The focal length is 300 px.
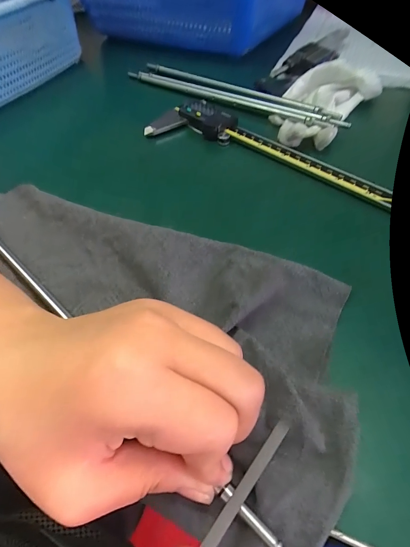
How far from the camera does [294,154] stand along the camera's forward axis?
0.26 metres

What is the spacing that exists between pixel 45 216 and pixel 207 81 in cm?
24.6

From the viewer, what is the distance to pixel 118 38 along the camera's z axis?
48.9cm

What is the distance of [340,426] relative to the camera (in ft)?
0.43

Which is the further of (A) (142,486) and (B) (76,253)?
(B) (76,253)

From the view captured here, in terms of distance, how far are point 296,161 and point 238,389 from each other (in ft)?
0.69

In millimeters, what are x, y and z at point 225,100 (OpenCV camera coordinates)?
(22, -186, 328)

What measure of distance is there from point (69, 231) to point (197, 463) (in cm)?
17.6

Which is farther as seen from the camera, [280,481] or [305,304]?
[305,304]

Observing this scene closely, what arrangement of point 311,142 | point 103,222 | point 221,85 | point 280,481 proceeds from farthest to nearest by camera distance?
point 221,85 → point 311,142 → point 103,222 → point 280,481

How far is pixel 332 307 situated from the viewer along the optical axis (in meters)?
0.17

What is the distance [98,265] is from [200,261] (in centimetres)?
7.1

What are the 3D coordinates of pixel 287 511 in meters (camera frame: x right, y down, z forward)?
(0.032, 0.092, 0.118)

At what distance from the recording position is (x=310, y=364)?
6.07 inches

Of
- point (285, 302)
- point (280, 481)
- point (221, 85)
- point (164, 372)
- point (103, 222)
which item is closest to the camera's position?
point (164, 372)

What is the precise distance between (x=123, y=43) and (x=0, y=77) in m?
0.22

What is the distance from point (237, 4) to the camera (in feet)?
1.30

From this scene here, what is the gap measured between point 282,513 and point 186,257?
0.13 metres

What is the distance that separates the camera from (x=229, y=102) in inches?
12.84

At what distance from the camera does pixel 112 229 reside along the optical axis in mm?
206

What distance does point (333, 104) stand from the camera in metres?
0.29

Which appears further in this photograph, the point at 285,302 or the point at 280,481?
the point at 285,302

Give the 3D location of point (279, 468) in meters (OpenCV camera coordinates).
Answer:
(0.030, 0.079, 0.124)
